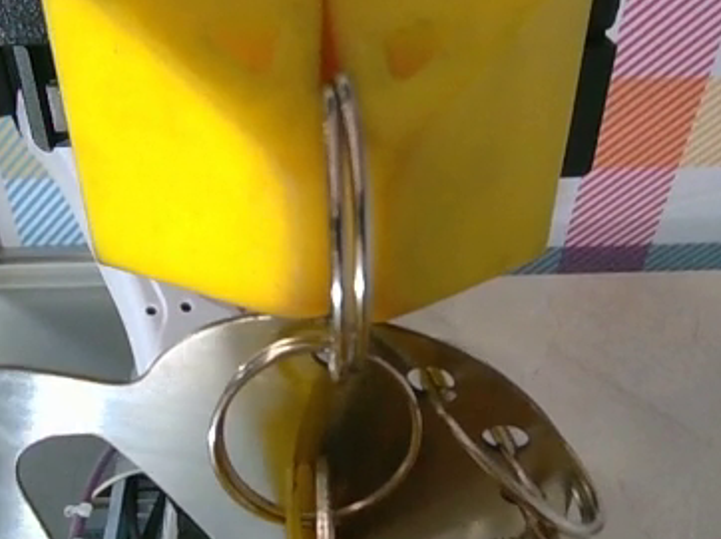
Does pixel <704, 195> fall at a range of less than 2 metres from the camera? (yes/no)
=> yes
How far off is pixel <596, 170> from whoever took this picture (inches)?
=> around 28.7 inches
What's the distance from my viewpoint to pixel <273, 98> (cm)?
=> around 5.5 centimetres
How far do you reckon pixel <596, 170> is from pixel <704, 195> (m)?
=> around 0.115 metres
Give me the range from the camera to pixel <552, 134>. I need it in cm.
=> around 7.2 centimetres
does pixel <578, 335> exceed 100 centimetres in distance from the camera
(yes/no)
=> no
